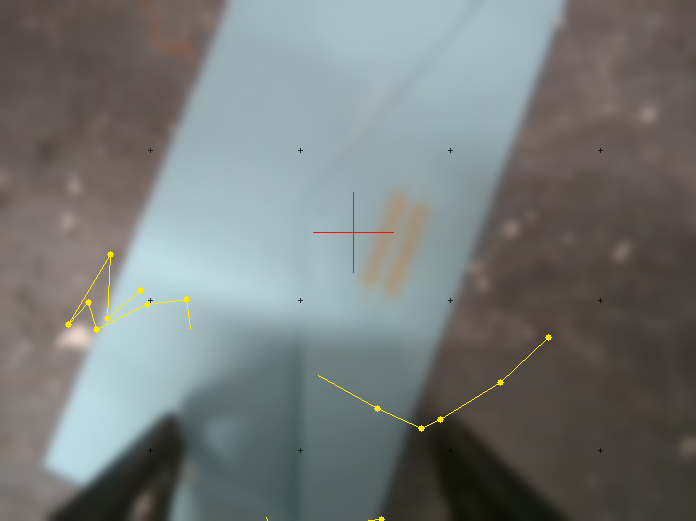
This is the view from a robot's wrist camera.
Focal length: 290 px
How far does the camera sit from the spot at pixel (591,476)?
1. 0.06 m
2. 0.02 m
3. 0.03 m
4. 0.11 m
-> 4.
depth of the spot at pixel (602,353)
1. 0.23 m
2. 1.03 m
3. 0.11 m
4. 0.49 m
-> 3.
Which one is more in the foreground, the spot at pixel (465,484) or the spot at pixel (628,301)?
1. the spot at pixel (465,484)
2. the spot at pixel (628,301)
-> 1.
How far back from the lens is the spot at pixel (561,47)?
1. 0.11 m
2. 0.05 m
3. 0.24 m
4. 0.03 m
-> 1.
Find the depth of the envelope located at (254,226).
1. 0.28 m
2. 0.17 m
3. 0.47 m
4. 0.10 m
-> 4.
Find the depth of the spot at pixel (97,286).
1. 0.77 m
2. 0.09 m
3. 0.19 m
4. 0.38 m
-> 2.
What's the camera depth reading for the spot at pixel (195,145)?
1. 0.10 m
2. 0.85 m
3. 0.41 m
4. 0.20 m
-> 1.
